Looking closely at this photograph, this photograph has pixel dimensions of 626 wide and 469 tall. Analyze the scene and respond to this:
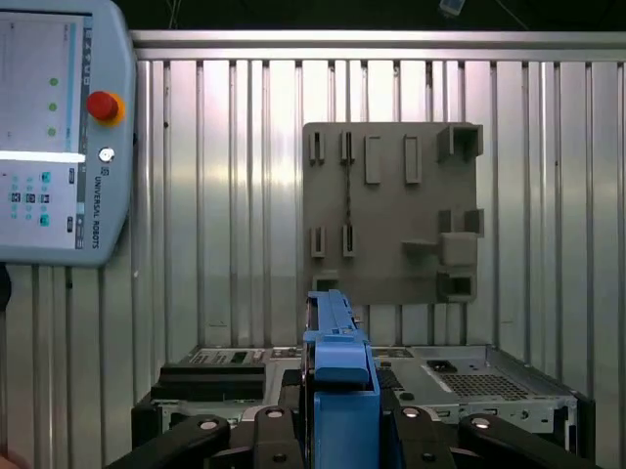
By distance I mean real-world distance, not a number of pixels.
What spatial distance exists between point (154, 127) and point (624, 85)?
23.07 inches

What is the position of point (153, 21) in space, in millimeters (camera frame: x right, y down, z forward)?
(-543, -751, 1323)

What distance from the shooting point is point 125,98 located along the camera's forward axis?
1.405 feet

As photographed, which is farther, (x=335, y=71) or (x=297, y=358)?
(x=335, y=71)

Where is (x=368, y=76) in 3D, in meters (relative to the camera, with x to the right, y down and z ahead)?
(0.071, -0.199, 0.475)

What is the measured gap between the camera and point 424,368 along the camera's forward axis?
0.395 meters

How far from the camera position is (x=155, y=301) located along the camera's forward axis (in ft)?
1.542

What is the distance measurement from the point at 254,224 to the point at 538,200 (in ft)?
1.153

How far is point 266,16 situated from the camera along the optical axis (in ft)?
4.338

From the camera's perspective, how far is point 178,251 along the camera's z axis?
18.54 inches

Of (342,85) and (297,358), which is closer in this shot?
(297,358)

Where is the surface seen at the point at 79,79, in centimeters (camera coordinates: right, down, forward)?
(-26.0, -18.0, 43.3)

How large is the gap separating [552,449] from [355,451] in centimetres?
5.5

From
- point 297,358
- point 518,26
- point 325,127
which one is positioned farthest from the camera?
point 518,26

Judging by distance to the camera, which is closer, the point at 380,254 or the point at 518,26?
the point at 380,254

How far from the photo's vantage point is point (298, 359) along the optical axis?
0.428 m

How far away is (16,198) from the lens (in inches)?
17.19

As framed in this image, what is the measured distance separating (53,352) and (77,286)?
8.6 cm

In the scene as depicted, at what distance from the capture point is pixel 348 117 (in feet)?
1.559

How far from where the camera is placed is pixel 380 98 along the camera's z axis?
47.5 cm

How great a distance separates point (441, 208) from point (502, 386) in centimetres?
20.6

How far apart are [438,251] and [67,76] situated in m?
0.443

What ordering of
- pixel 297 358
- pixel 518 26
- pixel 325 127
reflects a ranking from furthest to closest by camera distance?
1. pixel 518 26
2. pixel 325 127
3. pixel 297 358
